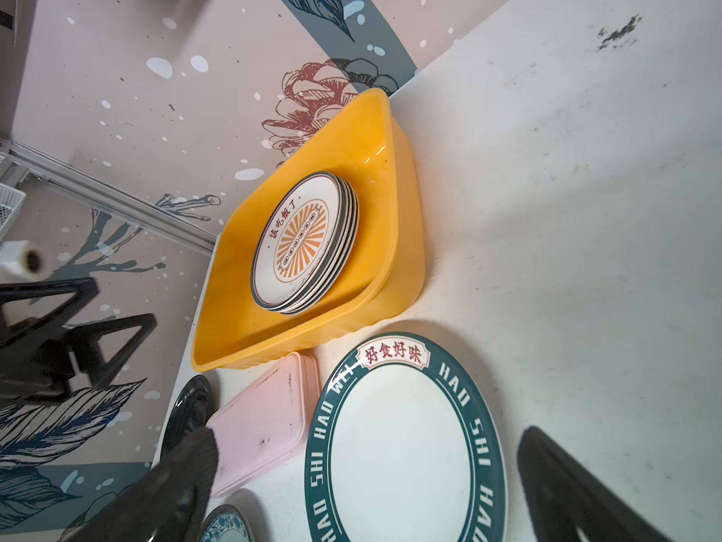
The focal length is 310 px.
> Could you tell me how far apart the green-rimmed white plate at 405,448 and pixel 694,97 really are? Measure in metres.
0.295 m
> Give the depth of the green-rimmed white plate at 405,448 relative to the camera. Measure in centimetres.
23.8 cm
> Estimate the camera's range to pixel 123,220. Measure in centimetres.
69.1 cm
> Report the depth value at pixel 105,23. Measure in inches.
16.0 in
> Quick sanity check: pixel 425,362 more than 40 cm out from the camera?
no
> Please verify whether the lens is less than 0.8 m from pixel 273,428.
yes
